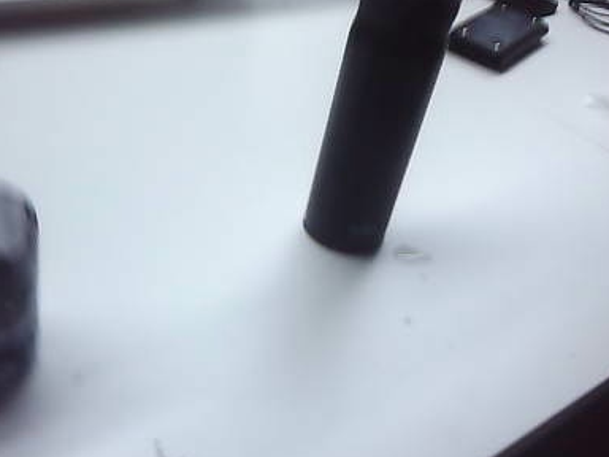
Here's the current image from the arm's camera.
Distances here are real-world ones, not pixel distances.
Quick check: how far is pixel (390, 364) from pixel (56, 172)? -> Estimated: 29.4 cm.
Quick check: how far is pixel (435, 145) from pixel (102, 341)? -> Estimated: 40.3 cm.
Quick check: how far is pixel (91, 280) from pixel (593, 411)? -> Estimated: 34.5 cm.
How much greater is the camera distance to pixel (435, 145) than to pixel (119, 173)? -> Looks like 13.9 cm.
How far does the camera sit from pixel (102, 341)? -> I'd say 42.8 cm.
Is the distance from the camera to pixel (56, 172) greater than the distance to pixel (91, 280)? -> yes
Could you estimate how far pixel (593, 411) is from the camera? -> Estimated at 48.9 cm.
